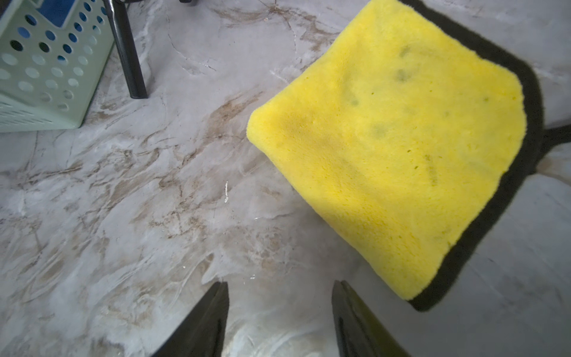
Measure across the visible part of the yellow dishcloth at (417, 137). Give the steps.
Physical size: about 14.8 cm
Edge pixels: (329, 223), (506, 51)
Apparent size = sqrt((506 - 329)^2 + (223 - 51)^2) = 247 px
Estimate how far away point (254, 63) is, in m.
0.205
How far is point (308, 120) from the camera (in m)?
0.142
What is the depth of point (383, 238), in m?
0.112
